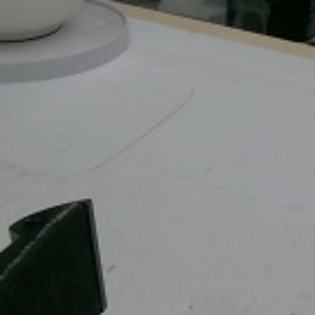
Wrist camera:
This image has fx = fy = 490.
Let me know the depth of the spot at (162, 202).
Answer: About 0.263 metres
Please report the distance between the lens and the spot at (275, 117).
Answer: About 0.331 metres
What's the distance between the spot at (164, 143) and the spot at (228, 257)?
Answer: About 0.106 metres
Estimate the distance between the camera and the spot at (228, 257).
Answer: About 0.224 metres
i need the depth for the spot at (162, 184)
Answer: About 0.277 metres
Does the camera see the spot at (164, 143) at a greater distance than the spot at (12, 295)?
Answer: Yes
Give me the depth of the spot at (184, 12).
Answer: About 2.496 metres
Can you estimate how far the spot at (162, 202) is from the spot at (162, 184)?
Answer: About 0.016 metres
